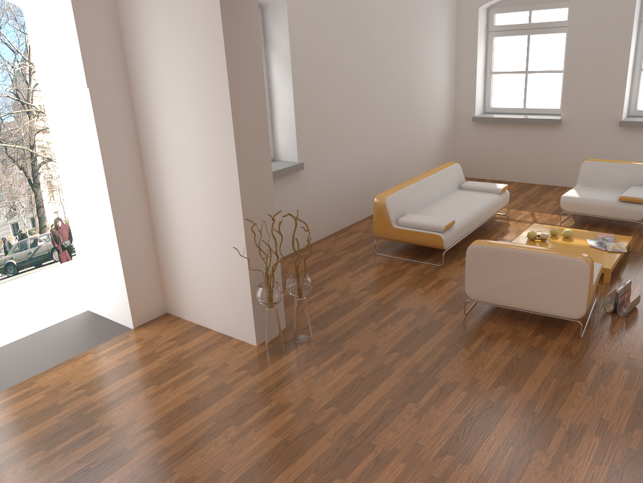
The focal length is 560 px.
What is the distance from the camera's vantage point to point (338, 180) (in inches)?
268

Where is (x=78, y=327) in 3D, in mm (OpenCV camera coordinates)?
(-2244, 798, 5148)

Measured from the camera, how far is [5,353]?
4651 millimetres

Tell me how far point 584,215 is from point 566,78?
247 cm

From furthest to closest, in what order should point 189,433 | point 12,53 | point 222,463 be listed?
1. point 12,53
2. point 189,433
3. point 222,463

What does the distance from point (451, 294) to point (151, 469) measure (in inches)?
117

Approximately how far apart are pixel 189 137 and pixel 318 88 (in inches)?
98.0

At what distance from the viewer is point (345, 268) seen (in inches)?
227

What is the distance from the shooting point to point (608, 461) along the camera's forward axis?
2985 millimetres

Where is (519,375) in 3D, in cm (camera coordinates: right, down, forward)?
(135, 91, 379)

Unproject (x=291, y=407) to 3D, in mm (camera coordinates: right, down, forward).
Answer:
(-192, 1068, 3594)

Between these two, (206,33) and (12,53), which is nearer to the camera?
(206,33)

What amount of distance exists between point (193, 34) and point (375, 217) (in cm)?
286

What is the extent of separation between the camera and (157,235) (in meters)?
4.75

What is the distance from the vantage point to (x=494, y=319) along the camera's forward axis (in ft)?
15.0

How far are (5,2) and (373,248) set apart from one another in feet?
14.8

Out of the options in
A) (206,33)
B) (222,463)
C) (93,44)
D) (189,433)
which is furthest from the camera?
(93,44)

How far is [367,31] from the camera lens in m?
6.79

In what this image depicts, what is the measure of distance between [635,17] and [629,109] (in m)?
1.24

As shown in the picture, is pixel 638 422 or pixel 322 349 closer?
pixel 638 422

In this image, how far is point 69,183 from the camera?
471cm

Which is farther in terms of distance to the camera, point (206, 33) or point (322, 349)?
point (322, 349)

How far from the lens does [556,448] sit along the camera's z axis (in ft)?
10.2
